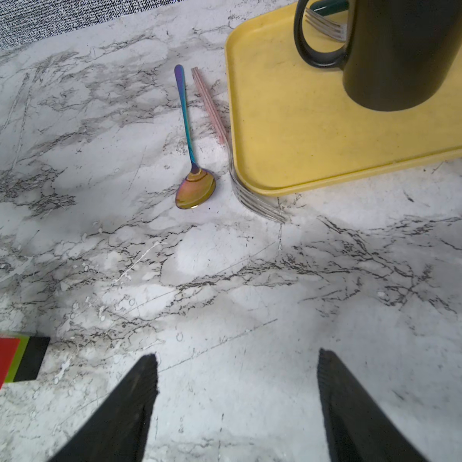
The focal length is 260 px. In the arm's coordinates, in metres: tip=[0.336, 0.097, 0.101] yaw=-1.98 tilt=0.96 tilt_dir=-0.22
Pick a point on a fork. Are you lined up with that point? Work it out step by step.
Fork: pixel (326, 24)
Going straight down, the gripper lands at: (272, 368)
Error right in the image ~ 0.078 m
Error up in the image ~ 0.297 m
Image right, in the arm's axes = (cos(yaw), sin(yaw)) = (cos(-1.98), sin(-1.98)) = (-0.398, -0.917)
Image up, in the arm's axes = (-sin(yaw), cos(yaw)) = (0.917, -0.398)
Move = error right * image right + error up * image up = 0.078 * (-0.398, -0.917) + 0.297 * (0.917, -0.398) = (0.241, -0.190) m
New position = tip + move = (0.336, 0.097) + (0.241, -0.190) = (0.577, -0.093) m
Distance to move = sqrt(0.241**2 + (-0.190)**2) = 0.307 m
Lined up (within 0.02 m)? 0.307 >= 0.02, so no
